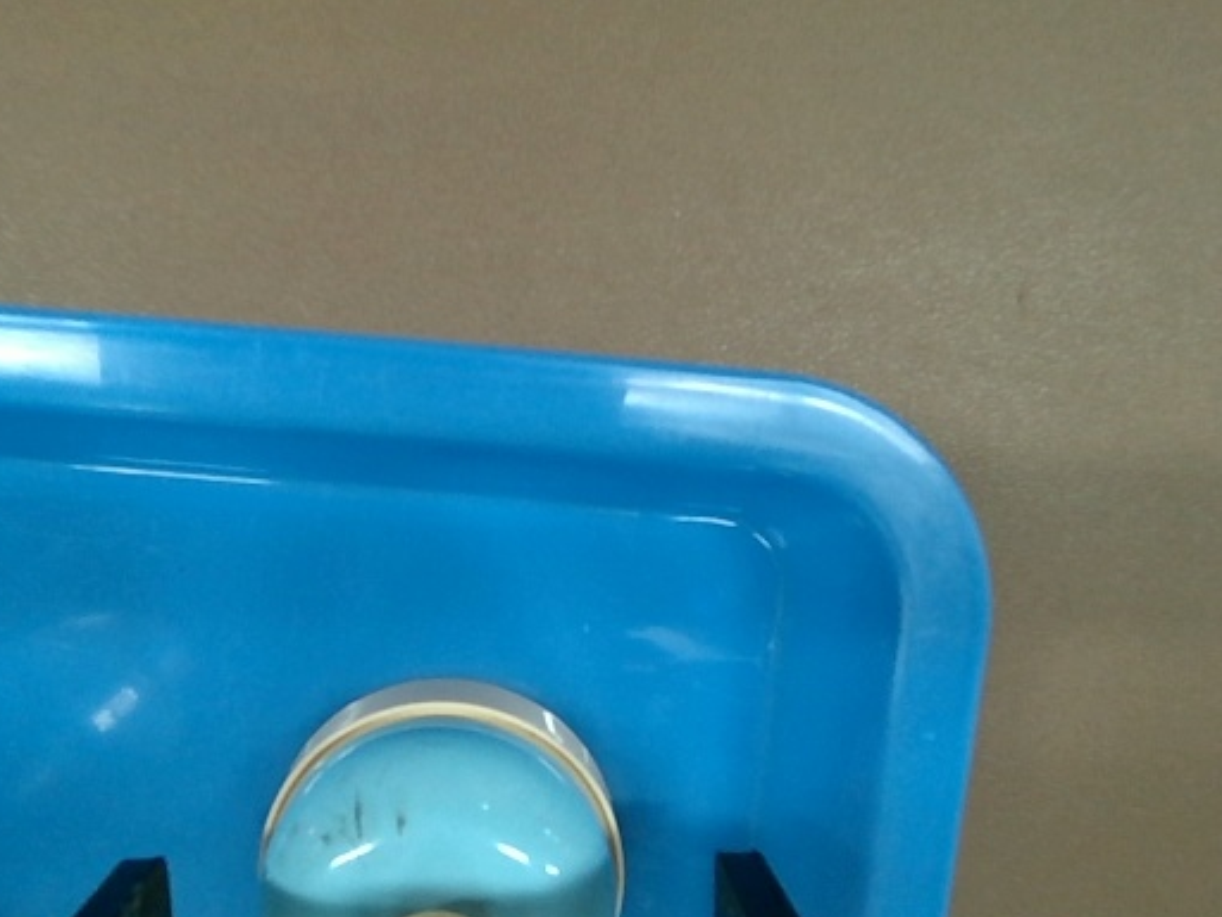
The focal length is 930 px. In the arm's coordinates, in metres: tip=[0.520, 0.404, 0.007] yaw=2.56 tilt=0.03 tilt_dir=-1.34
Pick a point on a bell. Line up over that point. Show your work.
Bell: pixel (444, 880)
Where the gripper would land: (442, 870)
Error right in the image ~ 0.002 m
Error up in the image ~ 0.010 m
Image right, in the arm's axes = (cos(yaw), sin(yaw)) = (cos(2.56), sin(2.56)) = (-0.836, 0.549)
Image up, in the arm's axes = (-sin(yaw), cos(yaw)) = (-0.549, -0.836)
Move = error right * image right + error up * image up = 0.002 * (-0.836, 0.549) + 0.010 * (-0.549, -0.836) = (-0.007, -0.007) m
New position = tip + move = (0.520, 0.404) + (-0.007, -0.007) = (0.513, 0.397) m
Distance to move = sqrt((-0.007)**2 + (-0.007)**2) = 0.010 m
Already lined up (within 0.02 m)? 0.010 < 0.02, so yes
